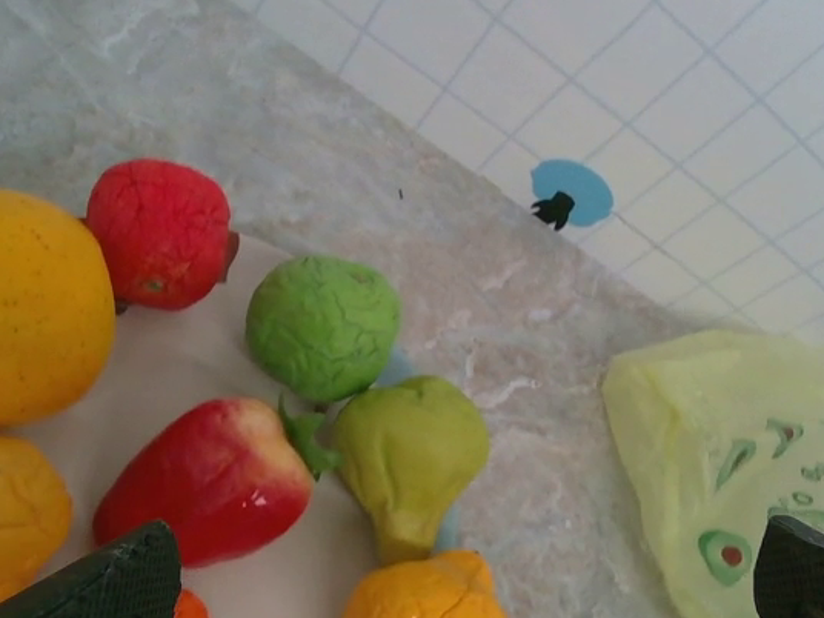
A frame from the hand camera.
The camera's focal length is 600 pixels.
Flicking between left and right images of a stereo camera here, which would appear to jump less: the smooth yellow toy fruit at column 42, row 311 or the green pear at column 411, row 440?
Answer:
the green pear
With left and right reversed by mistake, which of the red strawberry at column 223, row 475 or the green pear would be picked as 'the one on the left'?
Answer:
the green pear
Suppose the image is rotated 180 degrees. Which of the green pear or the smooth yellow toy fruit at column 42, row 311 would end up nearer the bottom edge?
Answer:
the smooth yellow toy fruit
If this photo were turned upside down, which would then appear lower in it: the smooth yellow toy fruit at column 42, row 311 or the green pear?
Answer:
the smooth yellow toy fruit
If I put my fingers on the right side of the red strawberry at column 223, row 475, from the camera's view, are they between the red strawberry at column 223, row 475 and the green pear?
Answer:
yes
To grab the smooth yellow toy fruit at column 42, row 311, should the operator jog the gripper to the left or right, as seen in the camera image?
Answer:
left
